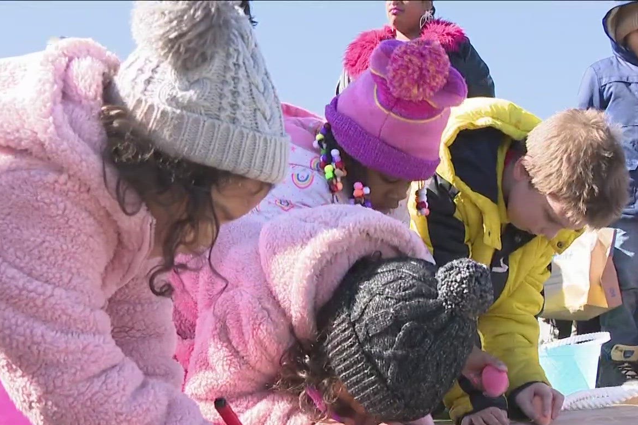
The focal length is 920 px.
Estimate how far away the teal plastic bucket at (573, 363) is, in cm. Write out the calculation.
Endpoints: (538, 354), (600, 354)
Real size: about 18.0 cm
Apparent size = 600 - 538 = 62 px
Distance = focal length * real size / apparent size = 920 * 18.0 / 62 = 267.1 cm
